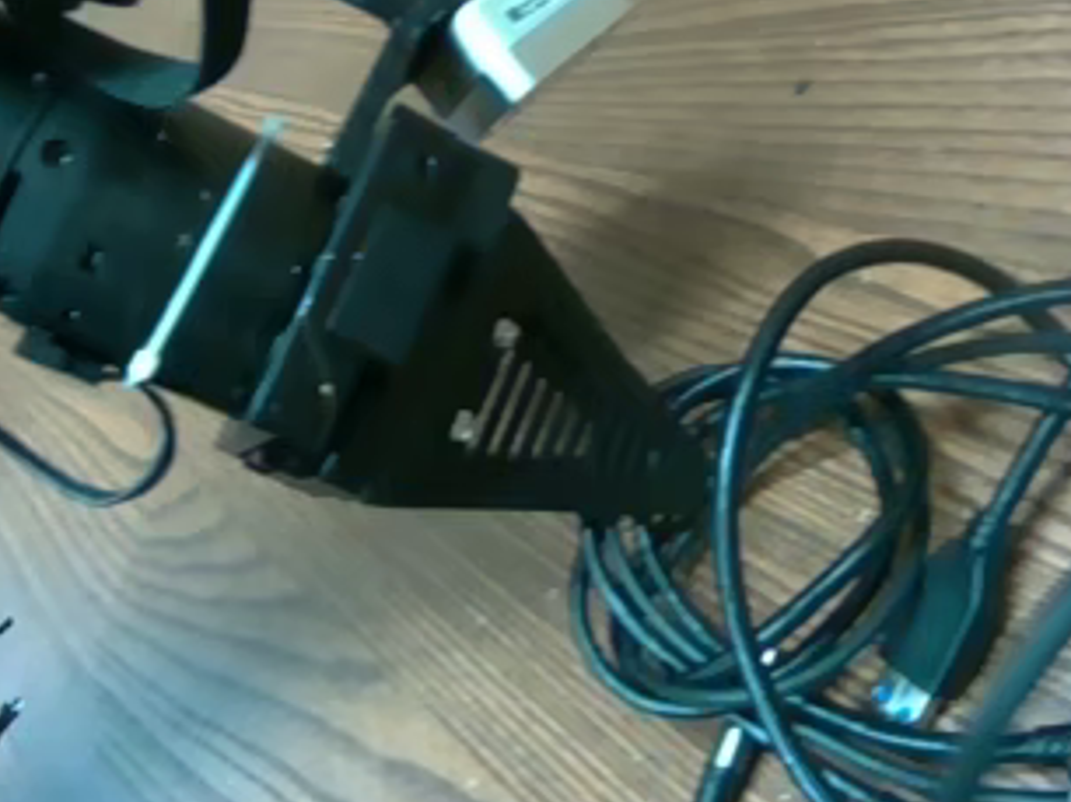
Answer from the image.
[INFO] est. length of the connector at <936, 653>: 3.9 centimeters
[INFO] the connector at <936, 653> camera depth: 22.3 centimeters
